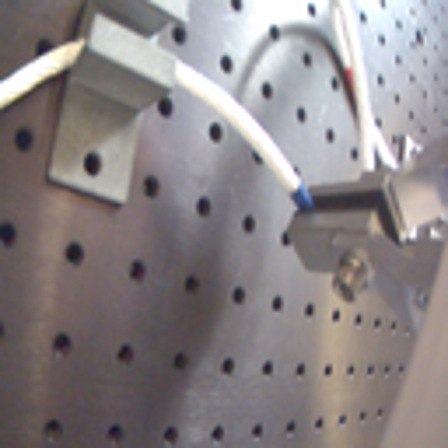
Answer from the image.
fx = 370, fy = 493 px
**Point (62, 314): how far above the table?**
Approx. 0.000 meters

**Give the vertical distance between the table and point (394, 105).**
Approx. 0.000 meters

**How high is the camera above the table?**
Approx. 0.127 meters

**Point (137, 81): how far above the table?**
Approx. 0.023 meters

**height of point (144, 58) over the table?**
Approx. 0.028 meters

